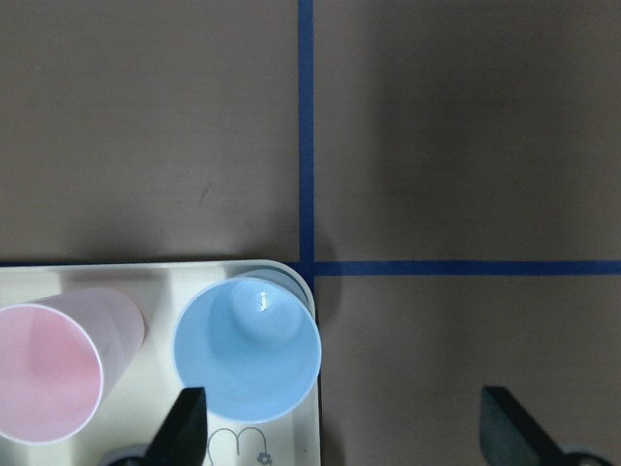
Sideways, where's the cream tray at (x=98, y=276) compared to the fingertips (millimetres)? left: 162 mm
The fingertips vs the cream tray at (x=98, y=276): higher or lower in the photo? lower
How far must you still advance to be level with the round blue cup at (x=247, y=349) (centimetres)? 14.0 cm
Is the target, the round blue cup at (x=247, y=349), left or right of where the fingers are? left
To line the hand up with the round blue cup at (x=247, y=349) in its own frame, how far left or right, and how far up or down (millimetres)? left: 57 mm / down: 36 mm
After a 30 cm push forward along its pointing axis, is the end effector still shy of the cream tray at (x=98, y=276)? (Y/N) N
